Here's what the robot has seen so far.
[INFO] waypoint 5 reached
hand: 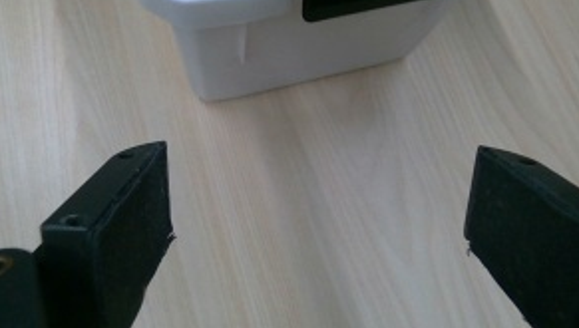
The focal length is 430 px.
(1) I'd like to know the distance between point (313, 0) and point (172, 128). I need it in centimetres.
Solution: Roughly 14.9 cm.
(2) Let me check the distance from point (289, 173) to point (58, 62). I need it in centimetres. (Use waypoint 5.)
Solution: Roughly 16.7 cm.
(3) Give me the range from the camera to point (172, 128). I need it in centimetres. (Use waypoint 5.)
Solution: Roughly 27.3 cm.
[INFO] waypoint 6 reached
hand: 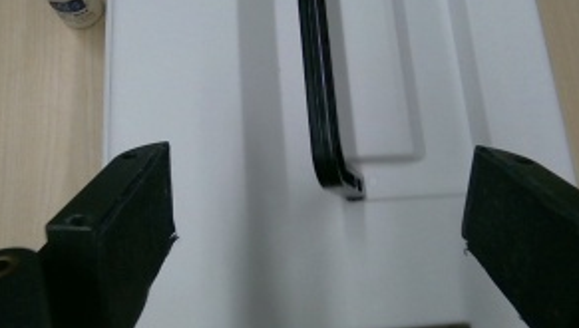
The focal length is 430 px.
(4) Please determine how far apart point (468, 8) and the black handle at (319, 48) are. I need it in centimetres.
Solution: Roughly 9.0 cm.
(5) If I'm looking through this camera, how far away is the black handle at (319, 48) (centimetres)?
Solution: Roughly 12.6 cm.
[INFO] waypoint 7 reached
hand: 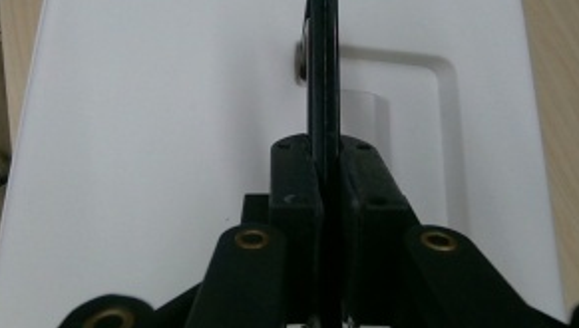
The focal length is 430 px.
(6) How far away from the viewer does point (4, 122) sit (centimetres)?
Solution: Roughly 43.3 cm.
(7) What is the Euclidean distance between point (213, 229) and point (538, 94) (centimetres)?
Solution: Roughly 38.8 cm.
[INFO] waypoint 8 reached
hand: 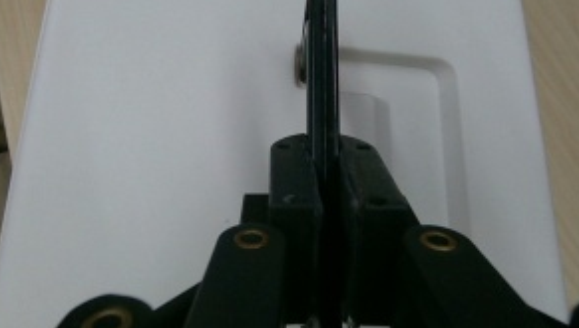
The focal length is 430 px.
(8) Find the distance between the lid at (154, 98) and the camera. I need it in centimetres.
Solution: Roughly 12.6 cm.
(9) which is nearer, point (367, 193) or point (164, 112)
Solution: Point (367, 193).
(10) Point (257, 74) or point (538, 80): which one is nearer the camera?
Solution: Point (257, 74).
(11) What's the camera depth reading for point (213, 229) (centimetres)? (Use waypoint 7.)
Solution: Roughly 11.5 cm.
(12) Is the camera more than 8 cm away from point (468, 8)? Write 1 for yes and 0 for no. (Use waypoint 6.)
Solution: 1
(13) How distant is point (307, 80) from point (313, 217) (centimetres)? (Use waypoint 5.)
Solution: Roughly 8.9 cm.
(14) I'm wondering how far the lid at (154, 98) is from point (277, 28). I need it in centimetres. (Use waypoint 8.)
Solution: Roughly 4.9 cm.
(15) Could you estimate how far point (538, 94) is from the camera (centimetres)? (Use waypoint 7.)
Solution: Roughly 40.1 cm.
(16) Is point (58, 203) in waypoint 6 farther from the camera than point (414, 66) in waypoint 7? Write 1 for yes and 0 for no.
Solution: 1
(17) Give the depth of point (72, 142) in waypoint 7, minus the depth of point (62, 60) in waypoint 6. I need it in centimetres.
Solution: -18.1 cm.
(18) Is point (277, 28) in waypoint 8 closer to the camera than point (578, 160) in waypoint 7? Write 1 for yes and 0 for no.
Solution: 1
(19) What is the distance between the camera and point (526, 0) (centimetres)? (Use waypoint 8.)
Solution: Roughly 38.9 cm.
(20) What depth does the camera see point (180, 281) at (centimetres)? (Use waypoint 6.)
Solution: Roughly 14.3 cm.
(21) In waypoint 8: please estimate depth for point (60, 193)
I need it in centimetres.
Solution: Roughly 10.9 cm.
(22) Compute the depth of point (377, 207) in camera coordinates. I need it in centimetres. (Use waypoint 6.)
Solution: Roughly 15.6 cm.
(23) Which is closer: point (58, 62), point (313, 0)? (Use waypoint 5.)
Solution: Point (313, 0).
